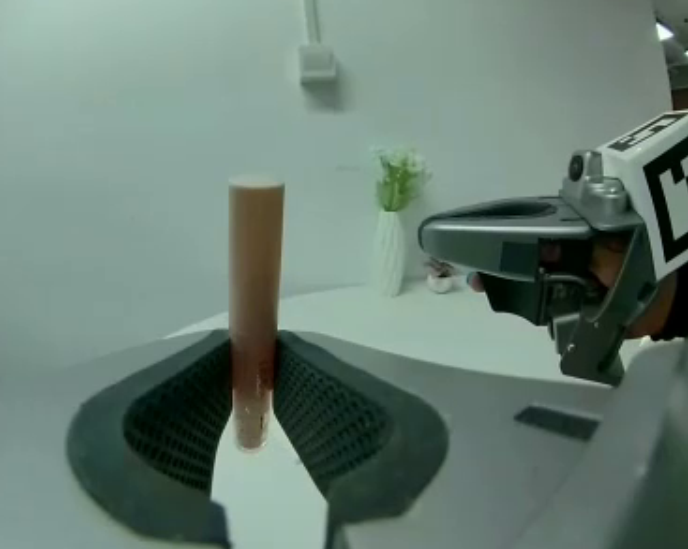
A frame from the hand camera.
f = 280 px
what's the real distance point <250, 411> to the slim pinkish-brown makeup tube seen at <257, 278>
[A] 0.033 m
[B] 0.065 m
B
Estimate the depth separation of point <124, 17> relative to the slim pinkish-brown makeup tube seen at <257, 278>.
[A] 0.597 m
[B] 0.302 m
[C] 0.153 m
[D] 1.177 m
B
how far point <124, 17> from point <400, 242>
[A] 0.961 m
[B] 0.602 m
A
